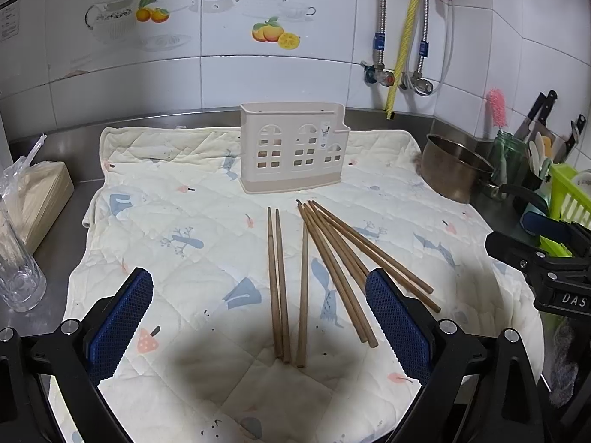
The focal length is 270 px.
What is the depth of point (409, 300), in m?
0.078
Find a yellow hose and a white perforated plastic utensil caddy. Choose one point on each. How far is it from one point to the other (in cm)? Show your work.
Yellow hose: pixel (402, 57), depth: about 50.5 cm
White perforated plastic utensil caddy: pixel (293, 146), depth: about 42.1 cm
Gap across the image: about 38.6 cm
Depth gap = 50.5 - 42.1 = 8.4 cm
Total distance = sqrt(gap across the image^2 + depth gap^2) = sqrt(38.6^2 + 8.4^2) = 39.5 cm
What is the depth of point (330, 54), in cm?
50.3
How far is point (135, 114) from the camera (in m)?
0.478
